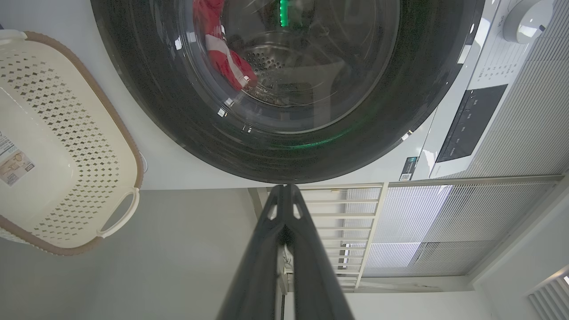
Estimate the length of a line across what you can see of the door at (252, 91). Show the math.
True size ≈ 47.3 cm
Opposite edges: (129, 91), (446, 91)
Apparent size = 446 − 129 = 317 px
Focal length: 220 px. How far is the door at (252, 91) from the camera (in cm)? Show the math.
Distance = focal length × true size ÷ apparent size = 220 × 47.3 ÷ 317 = 32.8 cm
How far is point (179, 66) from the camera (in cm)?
34.0
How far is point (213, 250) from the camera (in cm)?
108.3
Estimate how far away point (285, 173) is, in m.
0.42
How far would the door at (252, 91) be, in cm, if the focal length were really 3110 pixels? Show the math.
Distance = focal length × true size ÷ apparent size = 3110 × 47.3 ÷ 317 = 464.0 cm
